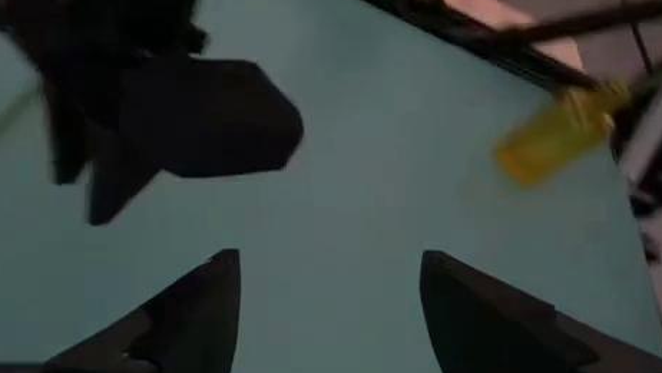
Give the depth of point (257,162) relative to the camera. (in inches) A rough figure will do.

6

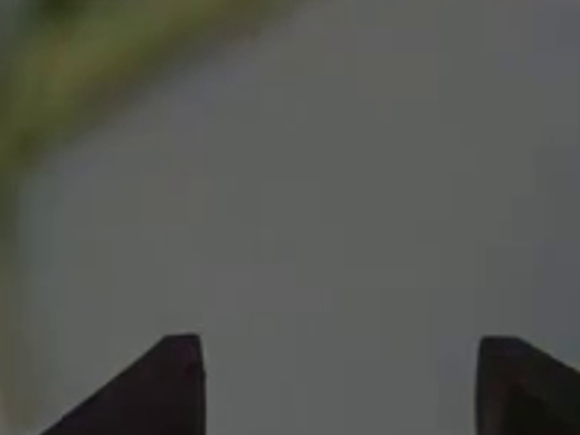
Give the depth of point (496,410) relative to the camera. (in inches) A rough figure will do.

4

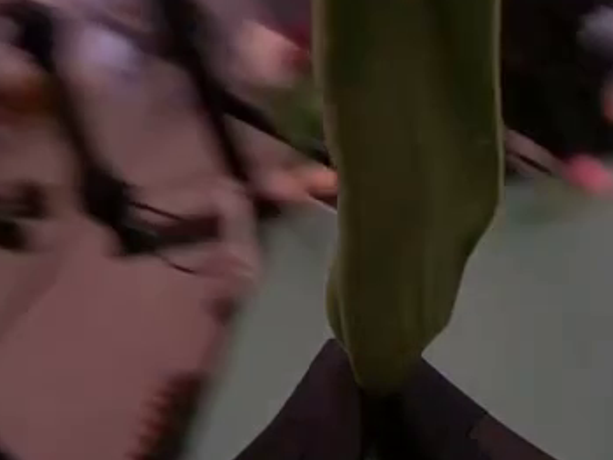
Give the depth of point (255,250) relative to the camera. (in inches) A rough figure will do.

35

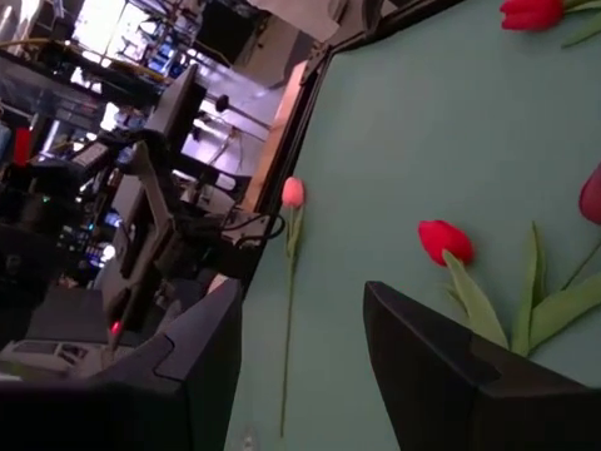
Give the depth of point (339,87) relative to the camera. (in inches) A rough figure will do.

24

